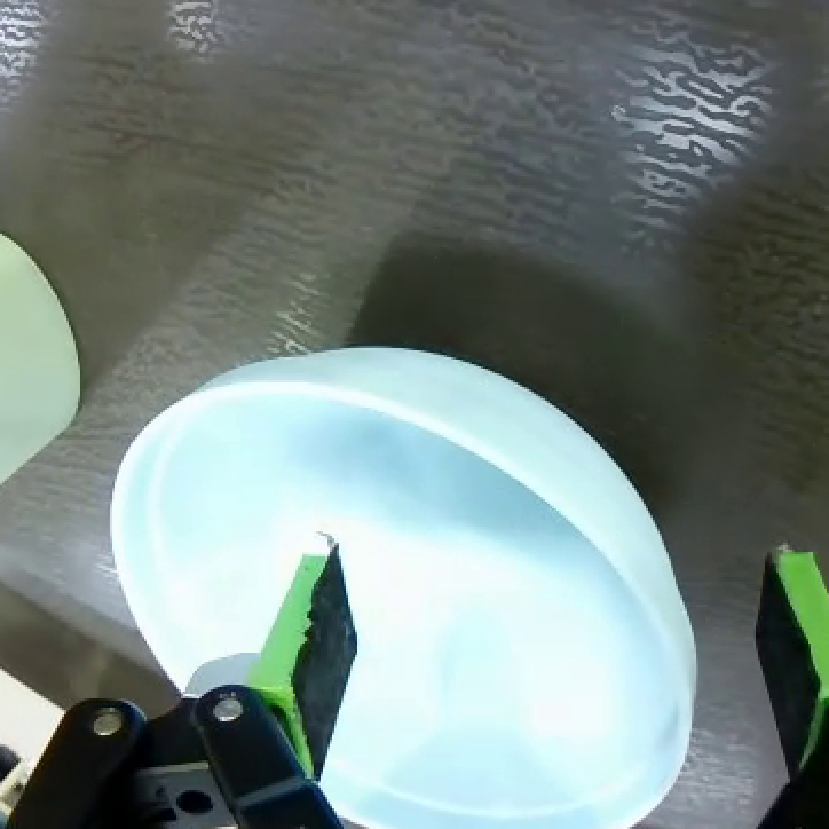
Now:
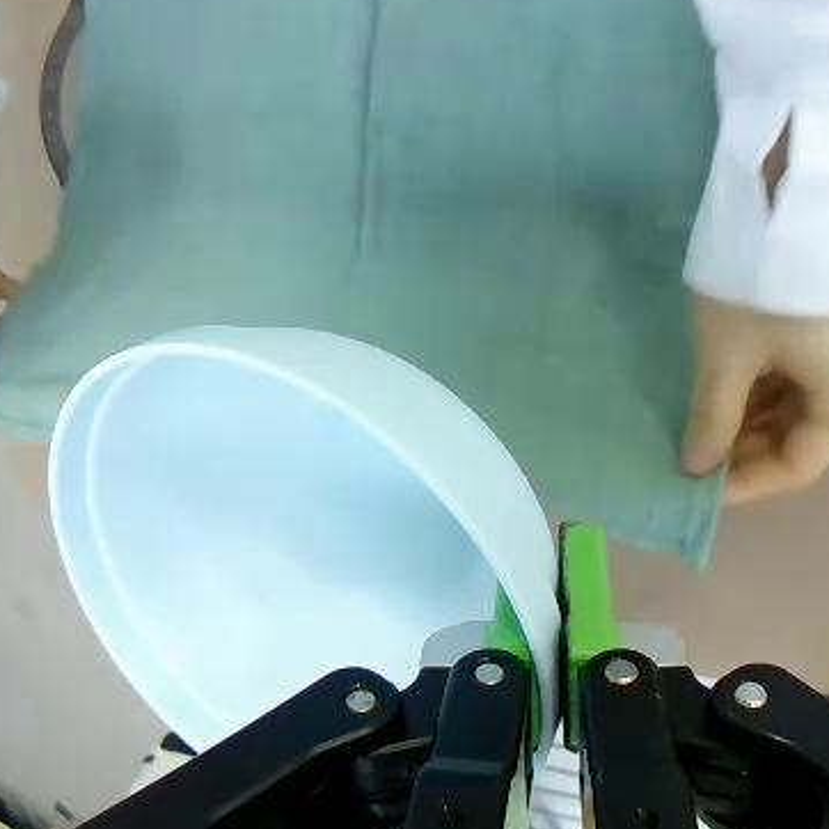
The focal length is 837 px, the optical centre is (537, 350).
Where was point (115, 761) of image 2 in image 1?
hidden
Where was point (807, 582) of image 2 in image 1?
out of view
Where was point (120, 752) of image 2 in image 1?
hidden
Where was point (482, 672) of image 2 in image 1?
on the gripper
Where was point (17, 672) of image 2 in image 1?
hidden
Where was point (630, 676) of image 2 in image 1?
on the gripper
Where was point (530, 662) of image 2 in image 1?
on the gripper
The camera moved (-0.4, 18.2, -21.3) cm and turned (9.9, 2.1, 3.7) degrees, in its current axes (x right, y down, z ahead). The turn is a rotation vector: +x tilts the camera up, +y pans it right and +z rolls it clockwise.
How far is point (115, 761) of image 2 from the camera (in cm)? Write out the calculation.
Same point in image 1: hidden, so can't triangulate
Depth ≈ 203.5 cm
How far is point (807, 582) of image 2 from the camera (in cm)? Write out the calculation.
Same point in image 1: out of view, so can't triangulate
Depth ≈ 42.4 cm
